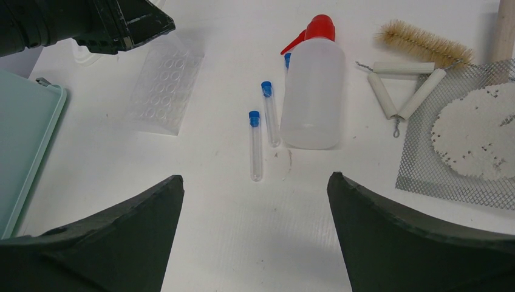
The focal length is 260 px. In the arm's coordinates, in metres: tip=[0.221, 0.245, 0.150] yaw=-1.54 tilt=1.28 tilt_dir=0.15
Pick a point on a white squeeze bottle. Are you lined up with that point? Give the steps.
White squeeze bottle: at (311, 106)
Where the gripper would land if lowered vertically: (307, 211)
Gap right in the picture ≈ 0.022 m
Gap up in the picture ≈ 0.087 m
Picture right, in the arm's axes = (cos(yaw), sin(yaw)) = (cos(-1.54), sin(-1.54)) = (0.031, -1.000)
Picture up, in the arm's axes = (-sin(yaw), cos(yaw)) = (1.000, 0.031)
Move = gap right × picture right + gap up × picture up = 0.022 × (0.031, -1.000) + 0.087 × (1.000, 0.031) = (0.088, -0.019) m
Goal = tip + move = (0.221, 0.245) + (0.088, -0.019) = (0.309, 0.226) m
Distance to move = √(0.088² + (-0.019)²) = 0.090 m
Lined up (within 0.02 m)? 0.090 ≥ 0.02, so no
